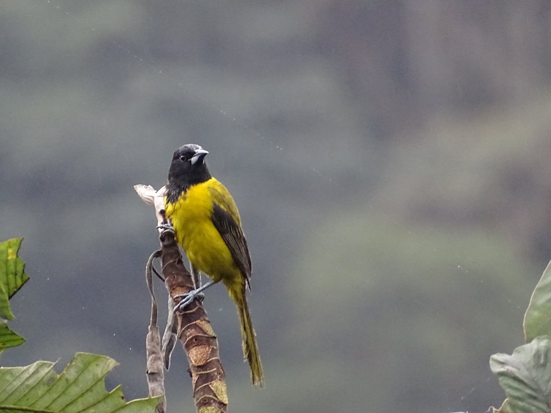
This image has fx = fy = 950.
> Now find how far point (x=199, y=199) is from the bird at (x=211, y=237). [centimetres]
I'd say 3.3 centimetres.
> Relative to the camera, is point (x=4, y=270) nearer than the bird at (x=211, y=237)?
yes
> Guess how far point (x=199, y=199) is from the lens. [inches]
Somewhere near 30.5 inches.
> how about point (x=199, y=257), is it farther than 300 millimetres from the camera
yes
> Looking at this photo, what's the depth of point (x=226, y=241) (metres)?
The depth is 0.779 metres.
